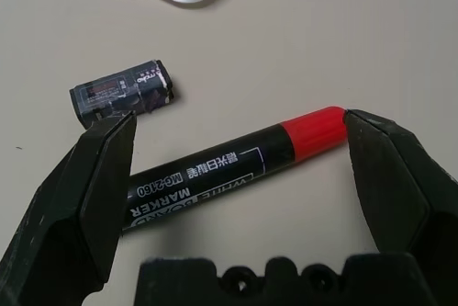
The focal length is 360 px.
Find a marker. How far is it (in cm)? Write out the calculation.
Pixel: (169, 187)
Edge pixels: (224, 144), (240, 186)
Span in the image = √((240 - 224)² + (186 - 144)²) = 45 px
Physical span ≈ 1.8 cm
Depth = focal length · physical span / span in the image = 360 · 1.8 / 45 = 14.4 cm
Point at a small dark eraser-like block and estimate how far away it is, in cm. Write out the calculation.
Pixel: (140, 88)
Edge pixels: (76, 111), (170, 79)
Span in the image = √((170 - 76)² + (111 - 79)²) = 99 px
Physical span ≈ 4.1 cm
Depth = focal length · physical span / span in the image = 360 · 4.1 / 99 = 14.9 cm
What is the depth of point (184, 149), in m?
0.16
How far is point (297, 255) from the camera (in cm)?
13.9
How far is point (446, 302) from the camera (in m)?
0.07
